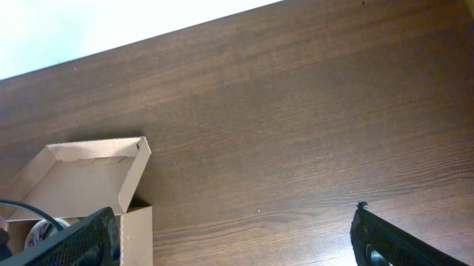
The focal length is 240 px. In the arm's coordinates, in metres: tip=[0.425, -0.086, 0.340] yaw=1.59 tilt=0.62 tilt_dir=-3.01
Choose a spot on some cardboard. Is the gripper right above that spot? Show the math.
Cardboard: pixel (79, 178)
Where the gripper would land: (251, 186)
Gap right in the image ≈ -0.302 m
Gap up in the image ≈ 0.012 m
Image right, in the arm's axes = (cos(yaw), sin(yaw)) = (cos(1.59), sin(1.59)) = (-0.019, 1.000)
Image up, in the arm's axes = (-sin(yaw), cos(yaw)) = (-1.000, -0.019)
Move = gap right · image right + gap up · image up = -0.302 · (-0.019, 1.000) + 0.012 · (-1.000, -0.019) = (-0.006, -0.302) m
Target = tip + move = (0.425, -0.086) + (-0.006, -0.302) = (0.419, -0.388) m
Distance to move = √((-0.006)² + (-0.302)²) = 0.302 m
Lined up (within 0.02 m)? 0.302 ≥ 0.02, so no
